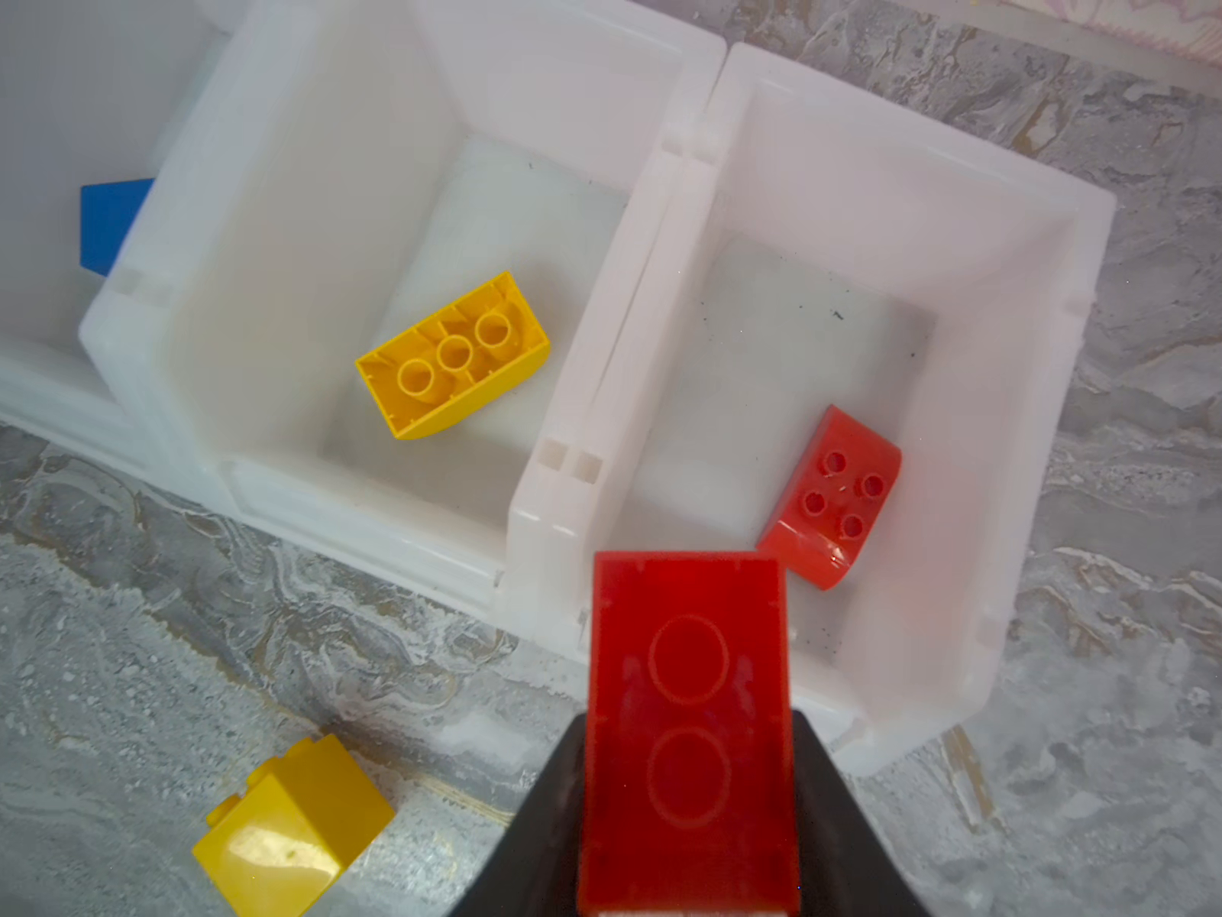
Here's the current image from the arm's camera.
1. is the yellow lego seen at (450, 358) left or right of the oblong red lego seen at (687, 635) in this picture?
left
2. Image-space vertical direction needed to move the oblong red lego seen at (687, 635) onto the yellow lego seen at (450, 358): up or down?
up
3. Depth check: is the oblong red lego seen at (687, 635) closer to or farther from the camera than the yellow lego seen at (450, 358) is? Answer closer or farther.
closer
